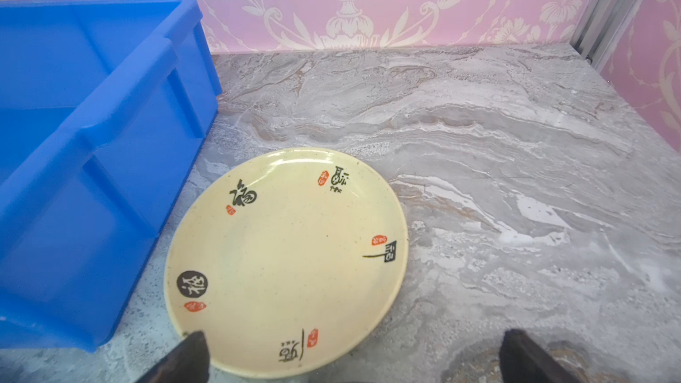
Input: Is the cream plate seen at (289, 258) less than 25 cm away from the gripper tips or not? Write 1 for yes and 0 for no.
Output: 1
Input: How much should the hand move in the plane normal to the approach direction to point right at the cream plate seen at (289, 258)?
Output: left by 4.1 cm and down by 4.9 cm
